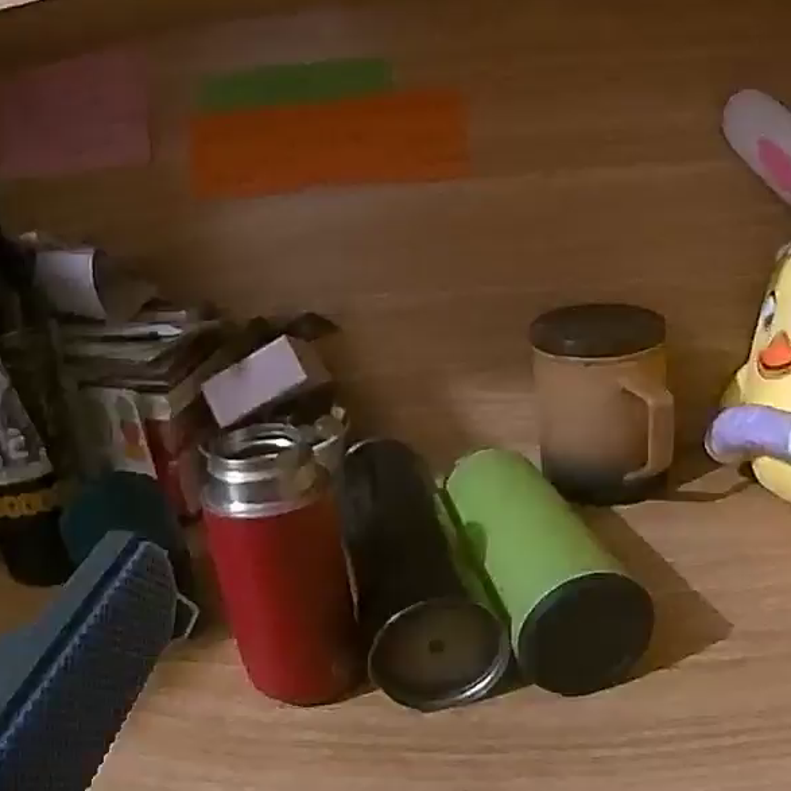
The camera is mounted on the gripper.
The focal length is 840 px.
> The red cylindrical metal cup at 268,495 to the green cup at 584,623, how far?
14.8 cm
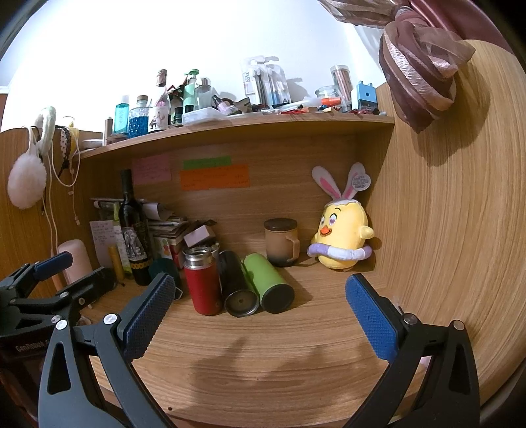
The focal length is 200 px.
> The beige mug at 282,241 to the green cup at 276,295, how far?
18.2 cm
